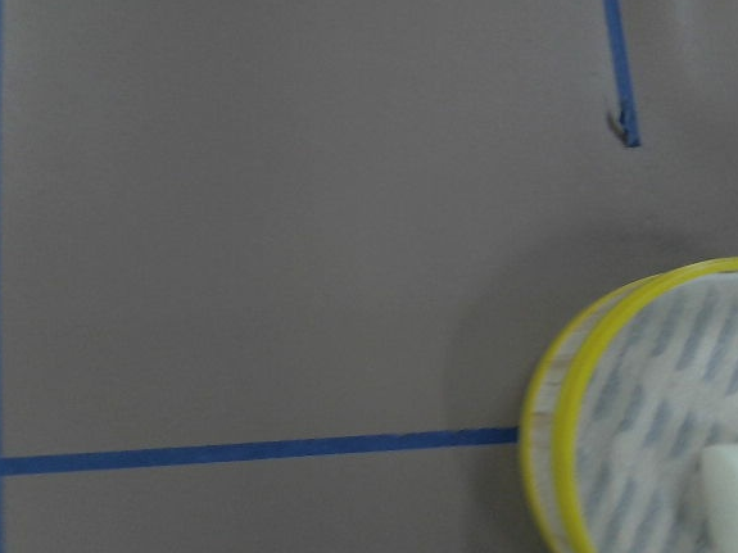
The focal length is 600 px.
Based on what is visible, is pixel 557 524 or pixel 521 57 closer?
pixel 557 524

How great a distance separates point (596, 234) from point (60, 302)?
0.333 meters

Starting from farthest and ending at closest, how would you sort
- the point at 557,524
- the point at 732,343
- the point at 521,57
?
the point at 521,57 > the point at 732,343 > the point at 557,524

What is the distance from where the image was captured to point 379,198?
1.239ft

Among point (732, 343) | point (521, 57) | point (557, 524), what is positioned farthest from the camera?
point (521, 57)

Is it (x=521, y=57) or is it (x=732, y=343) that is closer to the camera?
(x=732, y=343)

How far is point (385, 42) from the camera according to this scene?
1.293 feet

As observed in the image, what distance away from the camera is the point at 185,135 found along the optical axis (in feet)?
1.249

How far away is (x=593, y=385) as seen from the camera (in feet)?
1.096

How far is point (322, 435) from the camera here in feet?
1.163

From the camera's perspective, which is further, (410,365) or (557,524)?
(410,365)

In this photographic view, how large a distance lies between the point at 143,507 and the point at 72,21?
12.19 inches

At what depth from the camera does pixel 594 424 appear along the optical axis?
33.2 cm

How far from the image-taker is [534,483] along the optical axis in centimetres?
33.1

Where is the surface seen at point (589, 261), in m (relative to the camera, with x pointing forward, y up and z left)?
(0.374, 0.010, -0.139)

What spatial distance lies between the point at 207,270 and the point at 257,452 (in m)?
0.114

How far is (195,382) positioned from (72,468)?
0.085 metres

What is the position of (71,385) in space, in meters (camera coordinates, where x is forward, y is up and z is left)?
(0.356, -0.065, 0.177)

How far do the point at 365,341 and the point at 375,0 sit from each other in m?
0.227

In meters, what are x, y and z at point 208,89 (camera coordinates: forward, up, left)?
(0.386, 0.121, 0.103)

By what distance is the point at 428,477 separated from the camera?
35.1 cm

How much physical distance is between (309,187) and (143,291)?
120 mm

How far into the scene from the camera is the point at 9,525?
343mm
